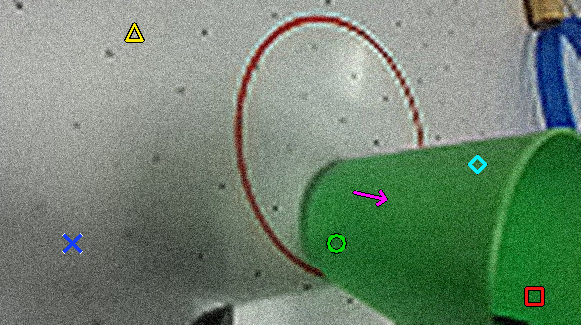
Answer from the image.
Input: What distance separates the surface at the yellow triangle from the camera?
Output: about 13.0cm
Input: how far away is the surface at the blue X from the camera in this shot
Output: about 11.4cm
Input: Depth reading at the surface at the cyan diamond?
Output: about 11.2cm
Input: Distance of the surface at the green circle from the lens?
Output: about 14.8cm
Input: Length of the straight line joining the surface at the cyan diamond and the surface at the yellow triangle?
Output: about 11.3cm
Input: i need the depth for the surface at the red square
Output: about 14.7cm
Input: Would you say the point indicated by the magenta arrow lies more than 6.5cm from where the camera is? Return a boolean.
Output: true
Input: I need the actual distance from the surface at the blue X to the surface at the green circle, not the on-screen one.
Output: about 8.6cm
